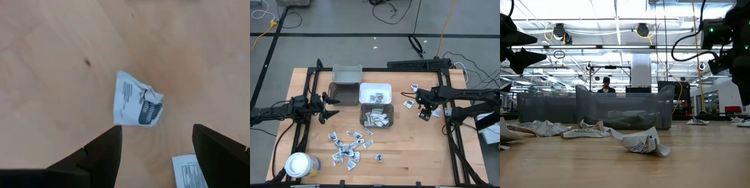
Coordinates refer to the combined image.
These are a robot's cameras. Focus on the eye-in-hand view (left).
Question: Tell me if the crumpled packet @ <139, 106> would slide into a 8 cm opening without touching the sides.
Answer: yes

